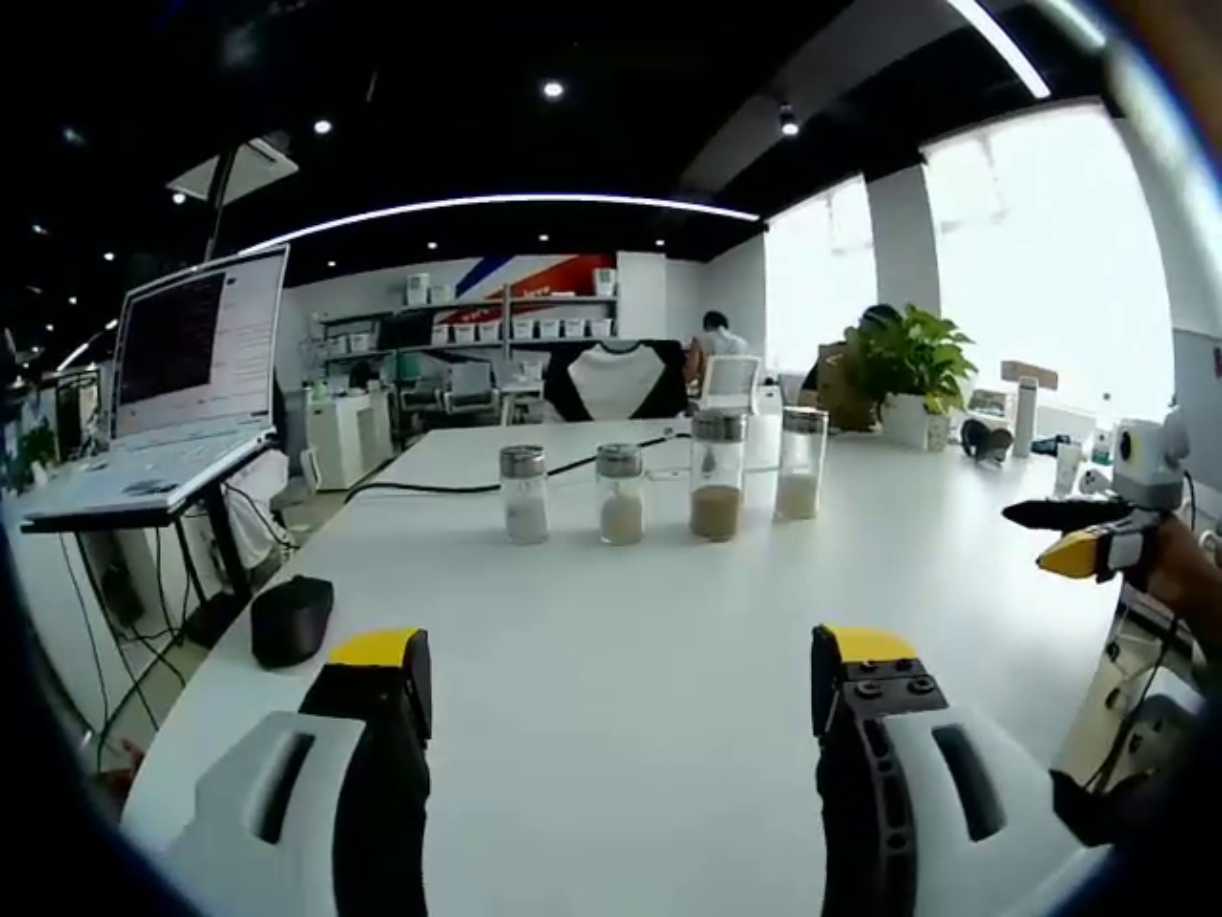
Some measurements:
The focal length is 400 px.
the bottle located at (718, 430) width, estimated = 0.050 metres
longest side of the bottle located at (718, 430) = 0.123 metres
the bottle located at (718, 430) ↔ the potted plant located at (909, 367) distance = 0.741 metres
estimated depth of the potted plant located at (909, 367) = 0.764 metres
